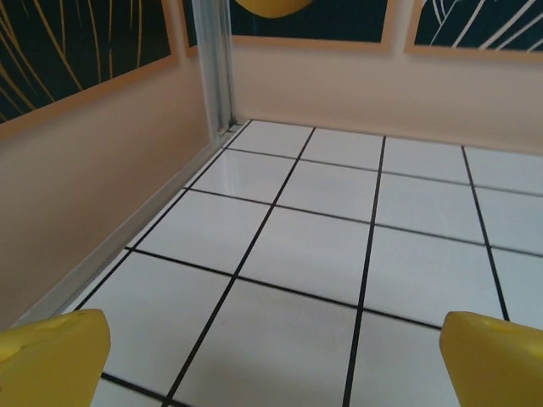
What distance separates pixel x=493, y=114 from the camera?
0.443 m
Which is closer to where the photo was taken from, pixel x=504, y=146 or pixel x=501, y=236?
pixel x=501, y=236
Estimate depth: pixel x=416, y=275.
0.267 m
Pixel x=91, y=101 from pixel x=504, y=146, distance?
0.516 m
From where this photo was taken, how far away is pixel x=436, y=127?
0.476 m
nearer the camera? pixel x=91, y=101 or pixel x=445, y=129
pixel x=91, y=101
